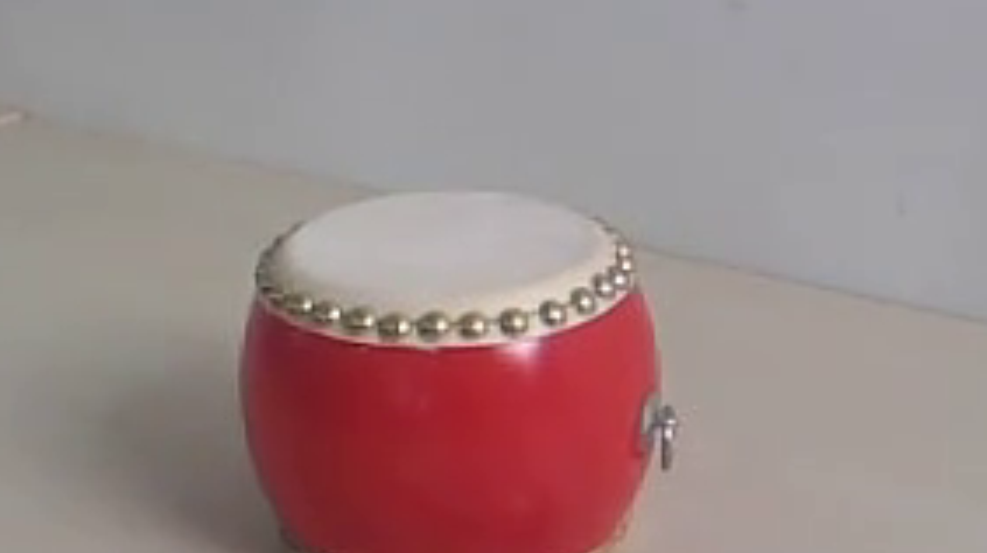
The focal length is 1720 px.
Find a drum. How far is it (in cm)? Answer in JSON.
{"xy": [460, 421], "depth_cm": 51.7}
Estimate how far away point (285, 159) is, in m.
1.006
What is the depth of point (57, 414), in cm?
71.4
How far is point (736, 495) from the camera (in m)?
0.611
